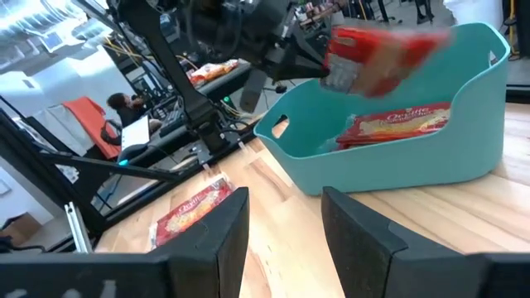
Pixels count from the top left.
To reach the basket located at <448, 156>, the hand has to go right.
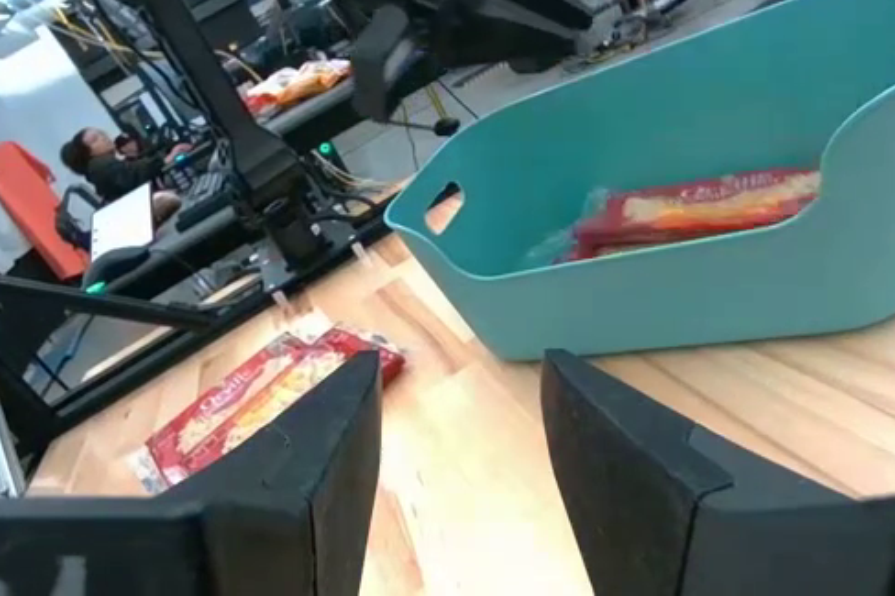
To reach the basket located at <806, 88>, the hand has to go right.
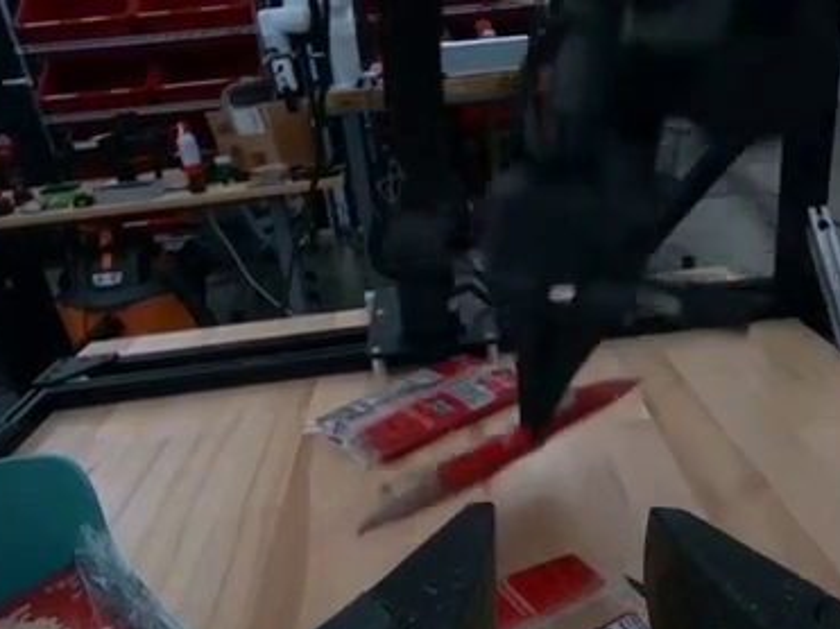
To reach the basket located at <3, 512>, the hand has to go left.
